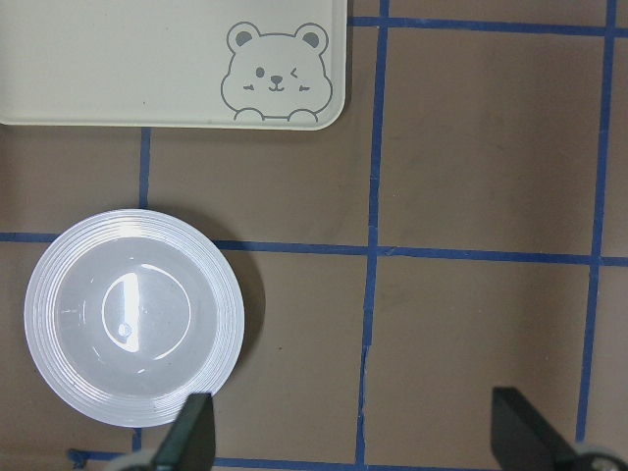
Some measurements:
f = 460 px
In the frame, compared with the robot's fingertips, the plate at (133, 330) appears higher.
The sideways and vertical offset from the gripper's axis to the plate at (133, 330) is 20.7 centimeters left and 7.9 centimeters down.
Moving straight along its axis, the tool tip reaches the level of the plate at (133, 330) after 31.8 centimeters.
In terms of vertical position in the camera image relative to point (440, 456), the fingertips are further up.
